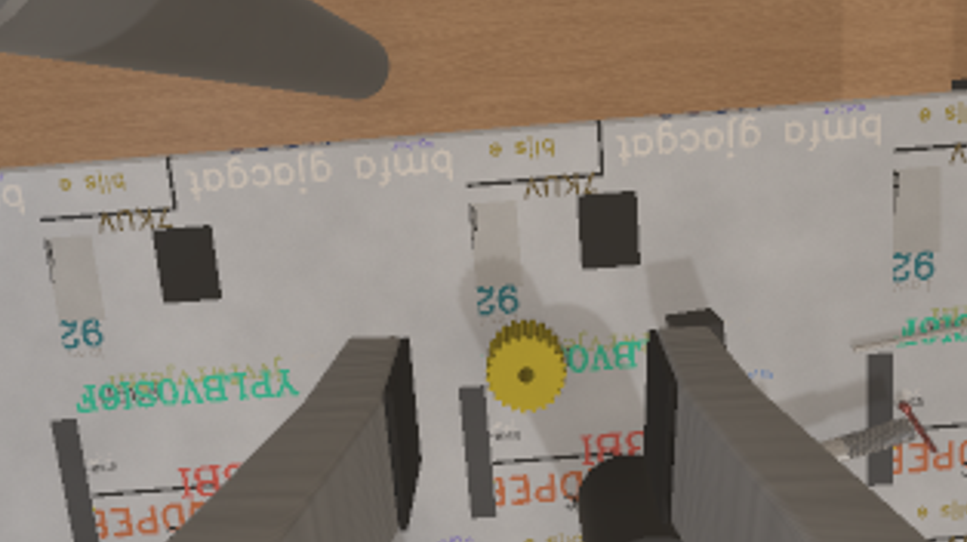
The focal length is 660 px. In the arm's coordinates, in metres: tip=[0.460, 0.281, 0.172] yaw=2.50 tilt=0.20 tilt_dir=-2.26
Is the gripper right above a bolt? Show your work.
Bolt: pixel (873, 438)
Spot straight below the gripper: (521, 220)
Gap right in the picture: about 0.144 m
Gap up in the picture: about -0.094 m
Picture right, in the arm's axes = (cos(yaw), sin(yaw)) = (cos(2.50), sin(2.50)) = (-0.801, 0.598)
Picture up, in the arm's axes = (-sin(yaw), cos(yaw)) = (-0.598, -0.801)
Move = gap right * picture right + gap up * picture up = 0.144 * (-0.801, 0.598) + (-0.094) * (-0.598, -0.801) = (-0.059, 0.161) m
Target = tip + move = (0.460, 0.281) + (-0.059, 0.161) = (0.401, 0.442) m
Length of the move = sqrt((-0.059)^2 + 0.161^2) = 0.171 m
Lined up (within 0.02 m)? 0.171 >= 0.02, so no
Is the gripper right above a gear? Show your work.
Gear: pixel (525, 352)
Spot straight below the gripper: (521, 220)
Gap right in the picture: about 0.000 m
Gap up in the picture: about -0.049 m
Picture right, in the arm's axes = (cos(yaw), sin(yaw)) = (cos(2.50), sin(2.50)) = (-0.801, 0.598)
Picture up, in the arm's axes = (-sin(yaw), cos(yaw)) = (-0.598, -0.801)
Move = gap right * picture right + gap up * picture up = 0.000 * (-0.801, 0.598) + (-0.049) * (-0.598, -0.801) = (0.029, 0.039) m
Target = tip + move = (0.460, 0.281) + (0.029, 0.039) = (0.489, 0.320) m
Length of the move = sqrt(0.029^2 + 0.039^2) = 0.049 m
Lined up (within 0.02 m)? 0.049 >= 0.02, so no
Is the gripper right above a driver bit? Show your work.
Driver bit: pixel (946, 331)
Spot straight below the gripper: (521, 220)
Gap right in the picture: about 0.180 m
Gap up in the picture: about -0.053 m
Picture right, in the arm's axes = (cos(yaw), sin(yaw)) = (cos(2.50), sin(2.50)) = (-0.801, 0.598)
Picture up, in the arm's axes = (-sin(yaw), cos(yaw)) = (-0.598, -0.801)
Move = gap right * picture right + gap up * picture up = 0.180 * (-0.801, 0.598) + (-0.053) * (-0.598, -0.801) = (-0.112, 0.150) m
Target = tip + move = (0.460, 0.281) + (-0.112, 0.150) = (0.348, 0.431) m
Length of the move = sqrt((-0.112)^2 + 0.150^2) = 0.187 m
Lined up (within 0.02 m)? 0.187 >= 0.02, so no
